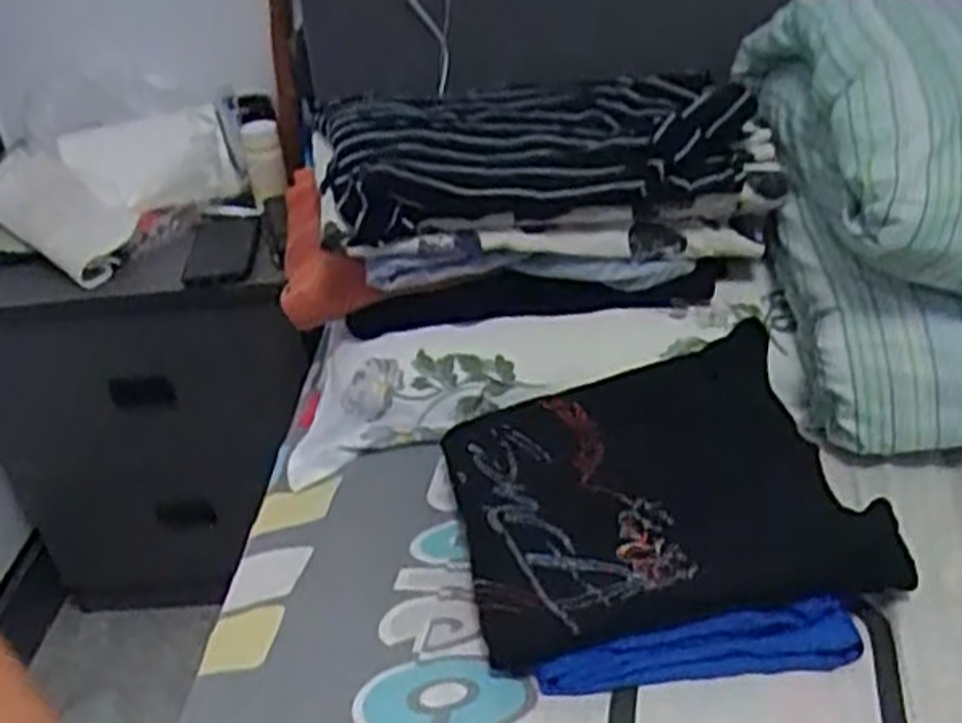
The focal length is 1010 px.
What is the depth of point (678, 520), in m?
0.73
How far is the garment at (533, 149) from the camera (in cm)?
91.0
